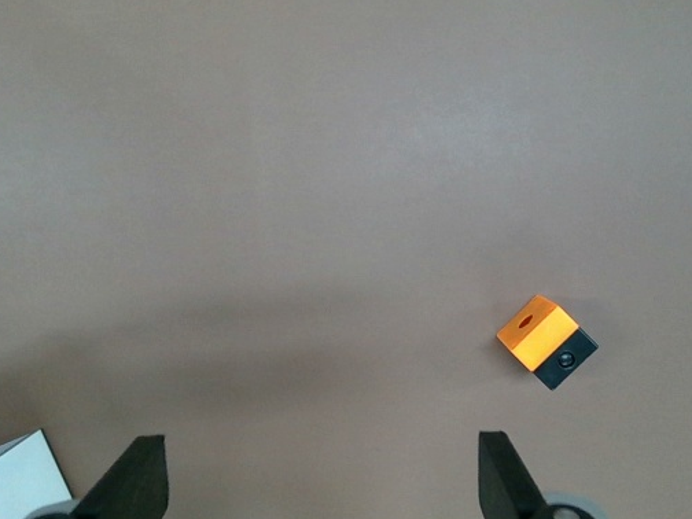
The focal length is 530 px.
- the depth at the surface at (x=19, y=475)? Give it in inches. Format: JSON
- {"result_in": 24.7}
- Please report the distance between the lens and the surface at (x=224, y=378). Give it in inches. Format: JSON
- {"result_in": 26.6}
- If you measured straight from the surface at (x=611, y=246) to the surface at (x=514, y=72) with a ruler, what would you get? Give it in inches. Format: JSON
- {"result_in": 9.4}
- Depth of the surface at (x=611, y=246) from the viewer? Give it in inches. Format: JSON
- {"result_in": 24.9}
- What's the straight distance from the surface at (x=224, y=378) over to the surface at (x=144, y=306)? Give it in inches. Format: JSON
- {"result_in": 5.3}
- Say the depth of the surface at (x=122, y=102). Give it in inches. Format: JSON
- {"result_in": 25.3}
